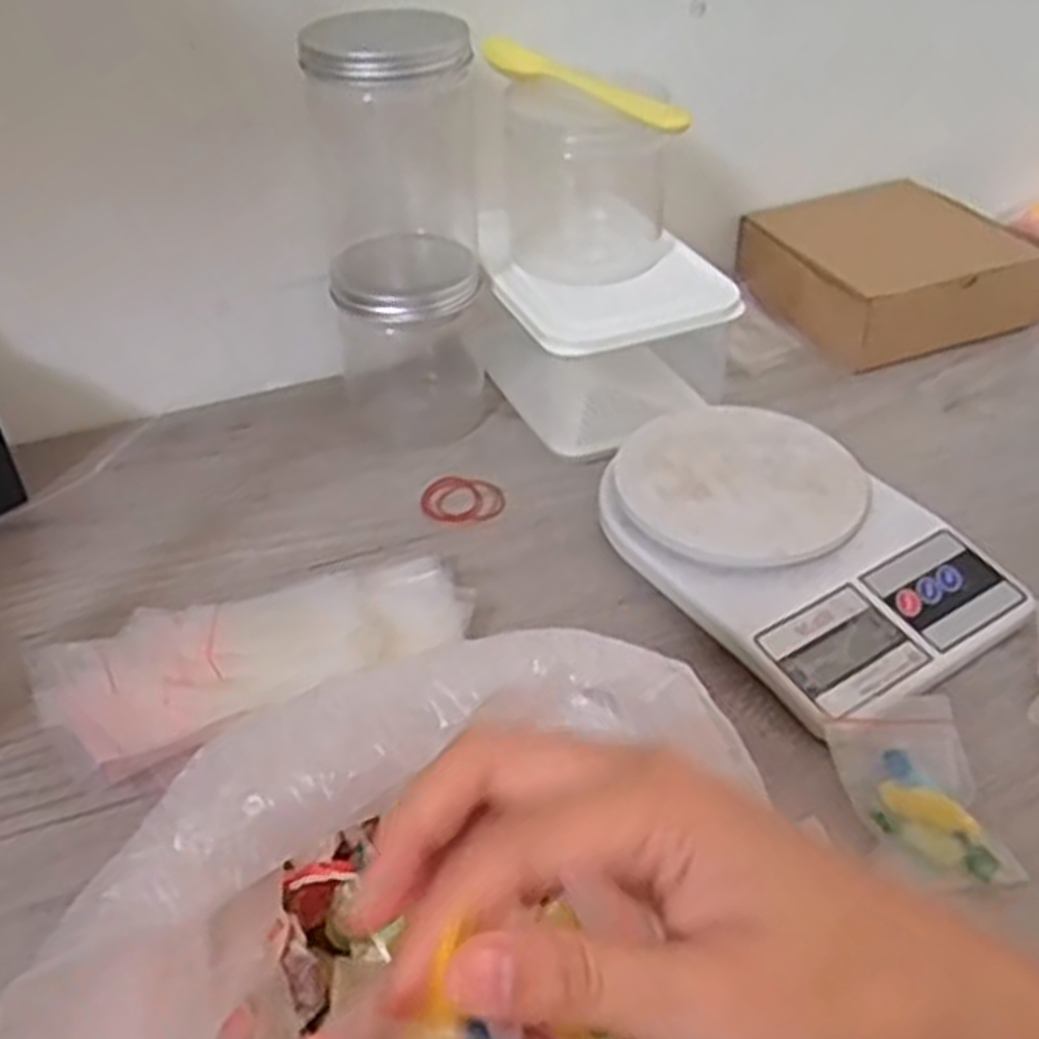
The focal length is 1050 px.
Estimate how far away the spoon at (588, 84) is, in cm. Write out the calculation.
Edges: (480, 46), (688, 129)
Actual span across the view ≈ 12.5 cm
Span in pixels = √((688 - 480)² + (129 - 46)²) = 224 px
Distance = focal length · actual span / span in pixels = 1050 · 12.5 / 224 = 58.6 cm
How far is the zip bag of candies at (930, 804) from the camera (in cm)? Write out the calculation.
Edges: (887, 707), (968, 889)
Actual span across the view ≈ 8.3 cm
Span in pixels = √((968 - 887)² + (889 - 707)²) = 199 px
Distance = focal length · actual span / span in pixels = 1050 · 8.3 / 199 = 43.8 cm
